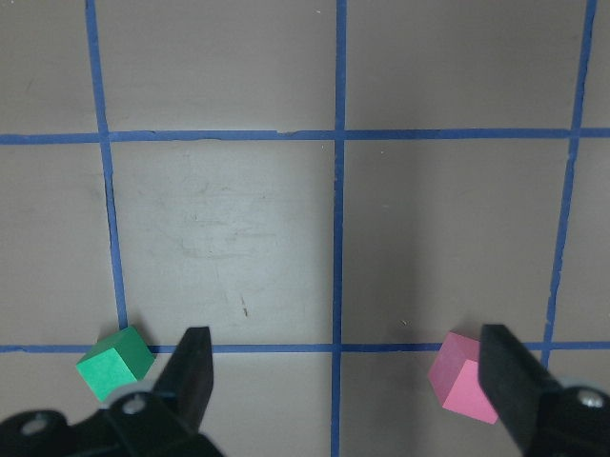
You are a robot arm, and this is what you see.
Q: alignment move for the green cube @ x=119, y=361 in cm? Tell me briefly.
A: About 21.5 cm left and 15.7 cm down.
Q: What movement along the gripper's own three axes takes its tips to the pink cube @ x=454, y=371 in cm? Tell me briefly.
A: 12.8 cm right, 16.9 cm down and 27.3 cm forward in the gripper frame.
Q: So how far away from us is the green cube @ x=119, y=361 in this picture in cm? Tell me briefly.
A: Approximately 45.5 cm.
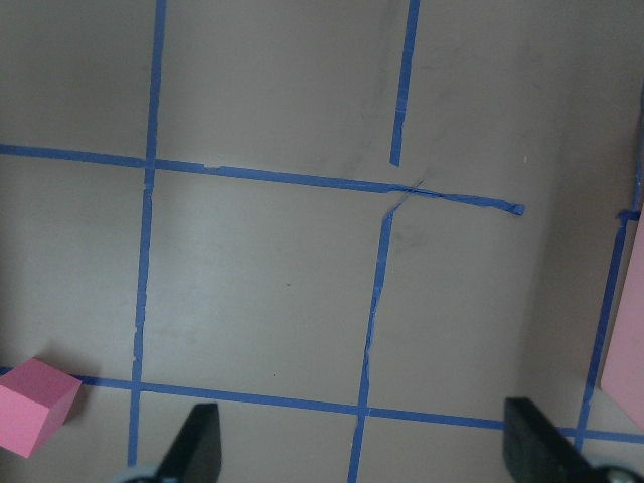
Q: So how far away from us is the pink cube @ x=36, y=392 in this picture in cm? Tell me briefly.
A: Approximately 45.2 cm.
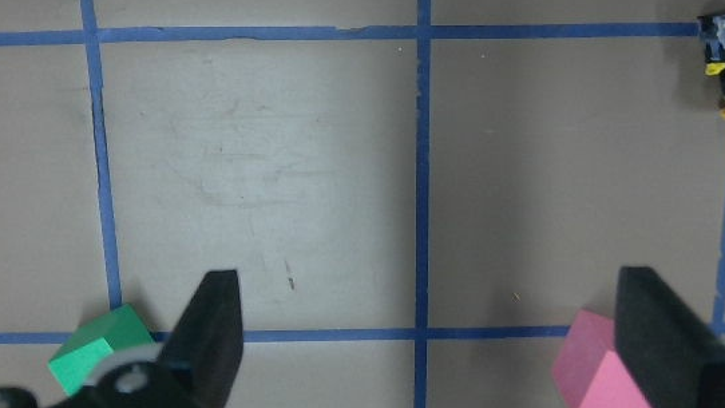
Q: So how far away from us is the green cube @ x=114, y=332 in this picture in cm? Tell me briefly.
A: Approximately 45.6 cm.
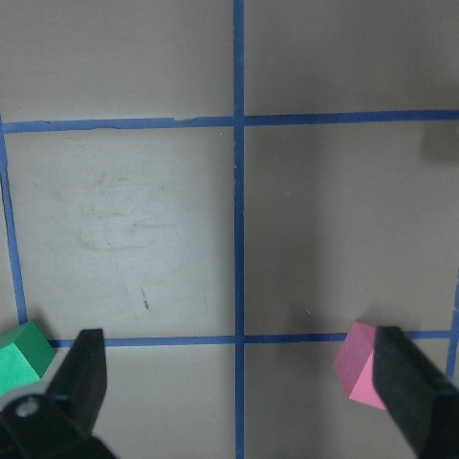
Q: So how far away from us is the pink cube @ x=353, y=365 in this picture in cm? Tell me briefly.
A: Approximately 46.1 cm.
